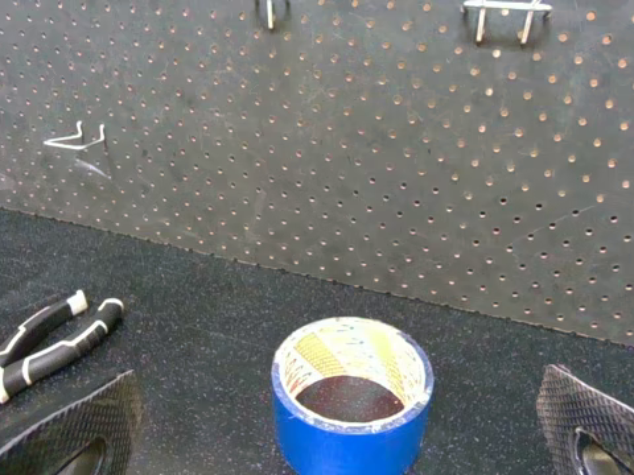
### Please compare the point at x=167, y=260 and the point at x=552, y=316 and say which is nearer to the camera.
the point at x=552, y=316

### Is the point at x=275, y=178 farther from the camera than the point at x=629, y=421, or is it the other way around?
the point at x=275, y=178

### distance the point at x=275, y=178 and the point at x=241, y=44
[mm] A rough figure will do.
about 112 mm

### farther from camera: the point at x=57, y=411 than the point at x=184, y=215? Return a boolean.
false

